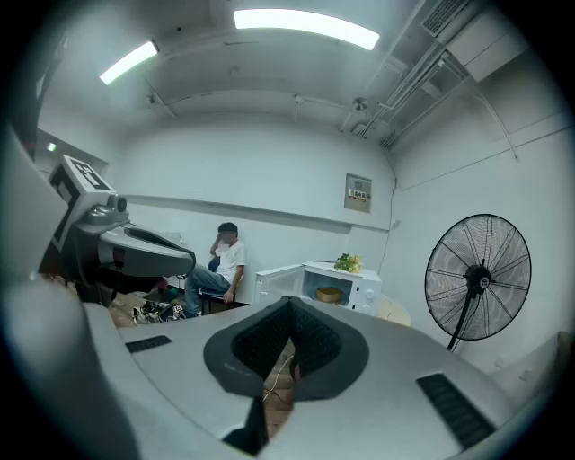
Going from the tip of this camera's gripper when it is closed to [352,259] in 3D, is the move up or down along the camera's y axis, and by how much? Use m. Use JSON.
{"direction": "down", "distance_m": 0.111}

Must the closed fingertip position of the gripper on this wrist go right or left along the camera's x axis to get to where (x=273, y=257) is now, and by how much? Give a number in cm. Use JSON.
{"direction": "left", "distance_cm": 21.2}

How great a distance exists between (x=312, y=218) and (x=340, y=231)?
18.12 inches

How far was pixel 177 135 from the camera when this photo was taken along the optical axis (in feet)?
5.549

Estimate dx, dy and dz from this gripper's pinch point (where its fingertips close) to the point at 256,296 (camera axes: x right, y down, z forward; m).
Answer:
(-0.118, 0.196, 0.370)

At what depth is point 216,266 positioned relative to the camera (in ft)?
5.258

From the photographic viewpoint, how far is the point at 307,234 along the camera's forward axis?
189.1cm

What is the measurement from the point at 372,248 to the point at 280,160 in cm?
187.1

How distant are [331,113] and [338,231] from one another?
1.839m

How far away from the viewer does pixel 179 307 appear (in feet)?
3.785

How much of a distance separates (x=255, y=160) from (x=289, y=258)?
1463mm

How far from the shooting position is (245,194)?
1734 mm

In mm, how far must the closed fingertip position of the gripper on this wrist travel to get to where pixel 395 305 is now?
1160

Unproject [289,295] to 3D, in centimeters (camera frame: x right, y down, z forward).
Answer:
(0.2, 35.6, 70.1)

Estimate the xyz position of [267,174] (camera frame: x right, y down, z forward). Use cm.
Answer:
(-30.3, -75.9, 176.7)

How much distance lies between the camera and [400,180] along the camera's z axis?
5.858 feet

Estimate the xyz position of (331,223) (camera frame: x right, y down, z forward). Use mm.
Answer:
(620, -101, 1926)

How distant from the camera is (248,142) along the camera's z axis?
1767mm

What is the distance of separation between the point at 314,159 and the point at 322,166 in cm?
15.0

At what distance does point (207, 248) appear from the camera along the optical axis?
1.752m

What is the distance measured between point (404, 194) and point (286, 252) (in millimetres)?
2014

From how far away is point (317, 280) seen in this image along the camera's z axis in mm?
968
